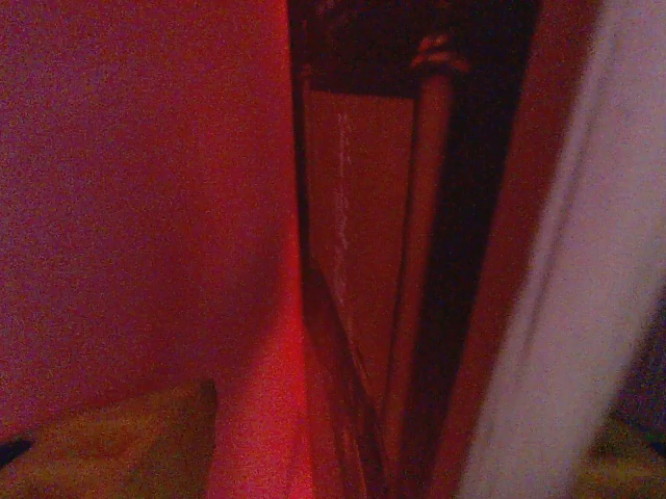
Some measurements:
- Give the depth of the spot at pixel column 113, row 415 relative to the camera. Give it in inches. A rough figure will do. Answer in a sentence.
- Judging by eye, the spot at pixel column 113, row 415 is 3 in from the camera.
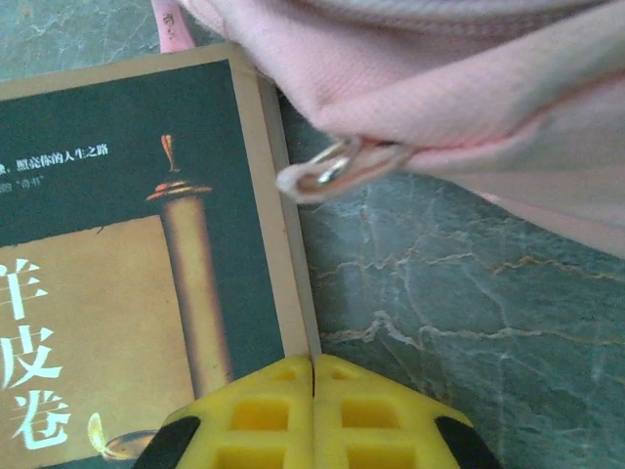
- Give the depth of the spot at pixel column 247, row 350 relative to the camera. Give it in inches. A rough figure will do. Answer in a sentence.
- Judging by eye, the spot at pixel column 247, row 350 is 4 in from the camera.
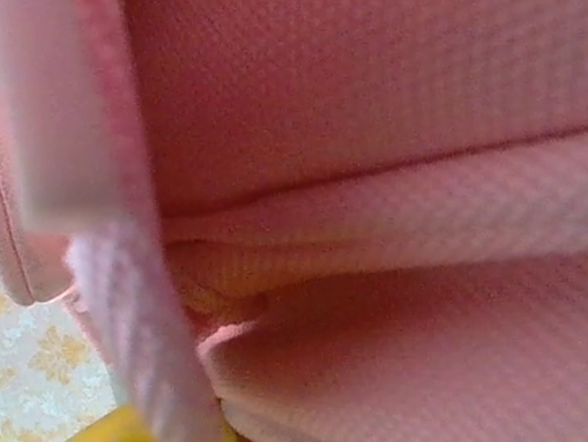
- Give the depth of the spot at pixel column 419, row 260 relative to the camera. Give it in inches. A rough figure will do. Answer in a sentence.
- Judging by eye, the spot at pixel column 419, row 260 is 2 in from the camera.
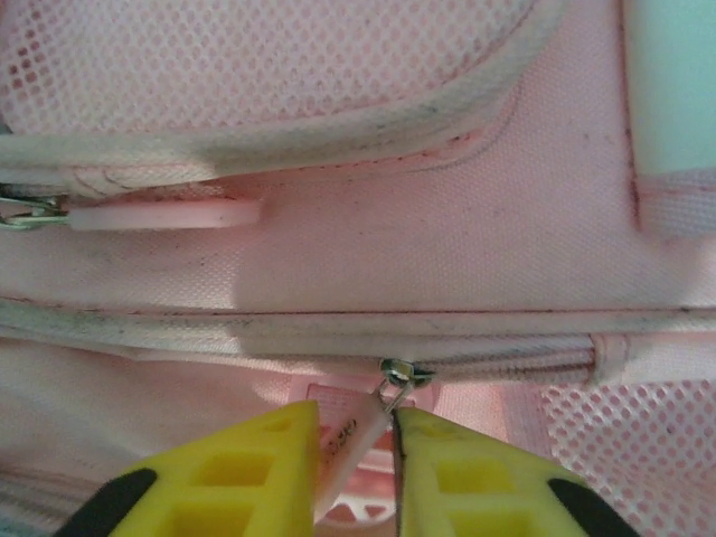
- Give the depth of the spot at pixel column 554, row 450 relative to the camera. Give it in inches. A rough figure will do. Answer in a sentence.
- Judging by eye, the spot at pixel column 554, row 450 is 4 in from the camera.
